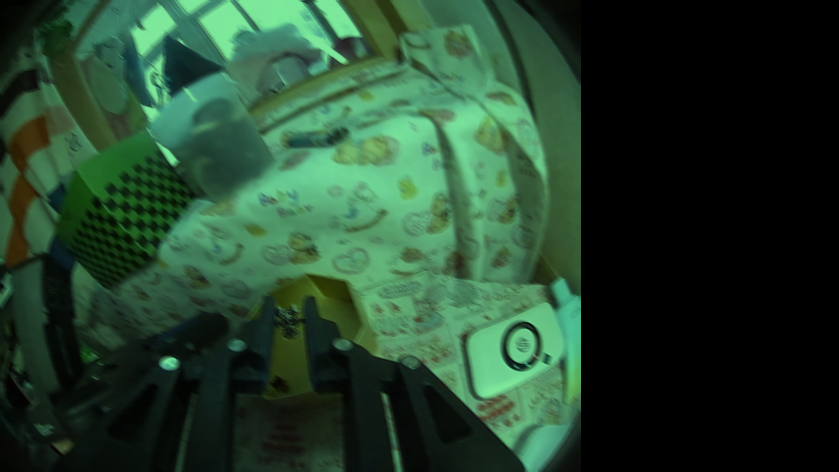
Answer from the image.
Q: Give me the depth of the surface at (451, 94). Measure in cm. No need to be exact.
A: About 14 centimetres from the camera.
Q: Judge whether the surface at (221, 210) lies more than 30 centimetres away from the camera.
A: no
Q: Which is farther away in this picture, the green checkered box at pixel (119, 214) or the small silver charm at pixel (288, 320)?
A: The green checkered box is more distant.
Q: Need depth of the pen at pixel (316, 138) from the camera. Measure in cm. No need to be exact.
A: It's about 17 centimetres away.
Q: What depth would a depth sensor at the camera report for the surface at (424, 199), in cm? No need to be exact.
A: Its depth is about 15 centimetres.
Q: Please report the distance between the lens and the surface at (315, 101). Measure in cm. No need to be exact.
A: Depth: 22 centimetres.
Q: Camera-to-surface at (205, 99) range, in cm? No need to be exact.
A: About 14 centimetres from the camera.
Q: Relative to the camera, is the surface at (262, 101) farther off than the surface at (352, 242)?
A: yes
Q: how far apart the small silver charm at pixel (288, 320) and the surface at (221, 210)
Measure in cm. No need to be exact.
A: 11 centimetres or so.
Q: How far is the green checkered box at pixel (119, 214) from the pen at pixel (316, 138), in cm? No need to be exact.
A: Just about 20 centimetres.
